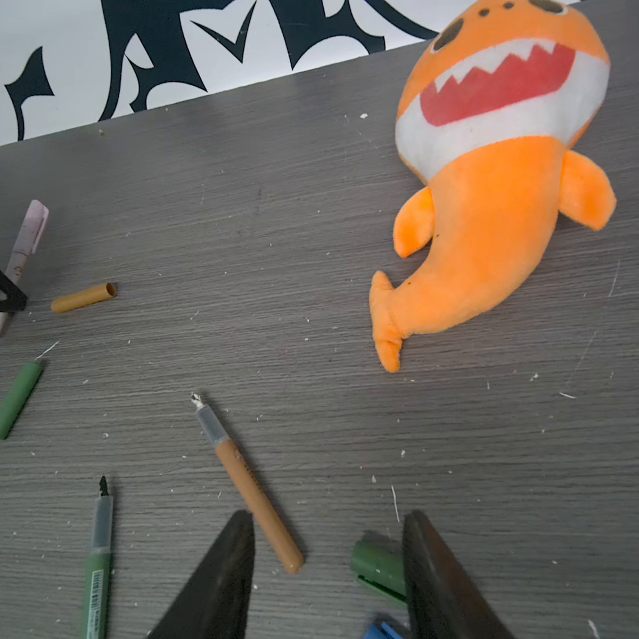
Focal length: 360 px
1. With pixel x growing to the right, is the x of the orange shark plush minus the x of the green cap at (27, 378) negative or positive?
positive
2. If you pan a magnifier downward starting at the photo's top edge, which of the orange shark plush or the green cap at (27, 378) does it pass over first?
the orange shark plush
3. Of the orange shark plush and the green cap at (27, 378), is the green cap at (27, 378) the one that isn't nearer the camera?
yes
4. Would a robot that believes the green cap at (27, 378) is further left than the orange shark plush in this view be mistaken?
no
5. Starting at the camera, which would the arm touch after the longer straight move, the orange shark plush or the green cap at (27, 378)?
the green cap
